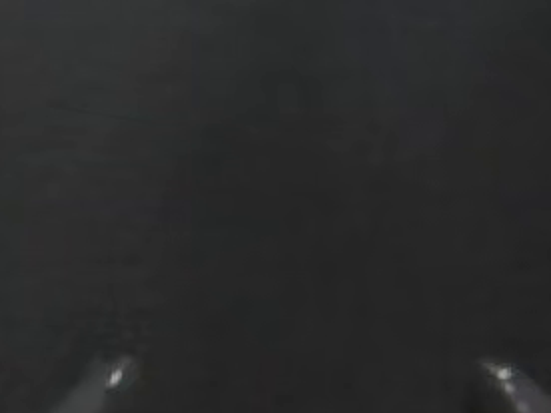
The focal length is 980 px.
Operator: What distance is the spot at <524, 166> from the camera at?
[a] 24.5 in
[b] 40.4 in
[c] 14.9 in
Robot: [c]
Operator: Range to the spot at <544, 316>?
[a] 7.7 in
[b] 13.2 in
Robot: [b]
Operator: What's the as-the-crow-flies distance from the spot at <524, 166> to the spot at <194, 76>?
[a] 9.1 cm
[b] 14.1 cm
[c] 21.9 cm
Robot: [b]
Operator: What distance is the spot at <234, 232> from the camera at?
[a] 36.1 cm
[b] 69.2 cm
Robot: [a]
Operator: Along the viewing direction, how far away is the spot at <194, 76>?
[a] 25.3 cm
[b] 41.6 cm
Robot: [b]
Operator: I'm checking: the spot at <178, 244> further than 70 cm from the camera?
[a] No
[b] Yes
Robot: [a]
